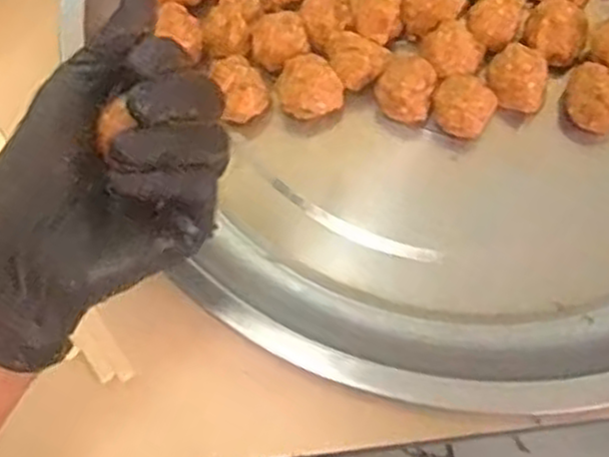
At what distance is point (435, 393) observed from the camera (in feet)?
1.330

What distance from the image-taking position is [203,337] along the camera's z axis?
429 millimetres

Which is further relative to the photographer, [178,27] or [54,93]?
[178,27]

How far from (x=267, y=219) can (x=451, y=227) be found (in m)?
0.169

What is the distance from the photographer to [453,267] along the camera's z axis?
712mm

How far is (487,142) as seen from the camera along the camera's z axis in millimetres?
711

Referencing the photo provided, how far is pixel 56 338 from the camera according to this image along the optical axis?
0.297 metres

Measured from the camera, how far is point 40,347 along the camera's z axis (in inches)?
11.57

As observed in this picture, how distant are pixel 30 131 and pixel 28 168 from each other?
1.5 centimetres

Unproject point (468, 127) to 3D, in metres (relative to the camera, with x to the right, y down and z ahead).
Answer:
(0.094, -0.058, 0.440)

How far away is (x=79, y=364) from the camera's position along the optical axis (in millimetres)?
423

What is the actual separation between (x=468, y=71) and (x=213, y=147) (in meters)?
0.204

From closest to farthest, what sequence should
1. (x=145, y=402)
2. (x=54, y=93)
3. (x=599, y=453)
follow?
(x=54, y=93) < (x=145, y=402) < (x=599, y=453)

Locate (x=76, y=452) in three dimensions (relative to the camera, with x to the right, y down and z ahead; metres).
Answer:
(-0.117, 0.113, 0.415)

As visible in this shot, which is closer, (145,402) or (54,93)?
(54,93)

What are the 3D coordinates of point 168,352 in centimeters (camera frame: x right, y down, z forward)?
(-7.3, 6.5, 42.8)

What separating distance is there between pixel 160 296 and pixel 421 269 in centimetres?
33.4

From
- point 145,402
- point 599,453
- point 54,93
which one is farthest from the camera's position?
point 599,453

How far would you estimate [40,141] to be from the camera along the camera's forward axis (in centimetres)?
30.1

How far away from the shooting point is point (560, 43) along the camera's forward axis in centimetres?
45.3

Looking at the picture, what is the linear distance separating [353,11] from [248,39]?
67mm

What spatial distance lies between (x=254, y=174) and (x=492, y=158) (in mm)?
217
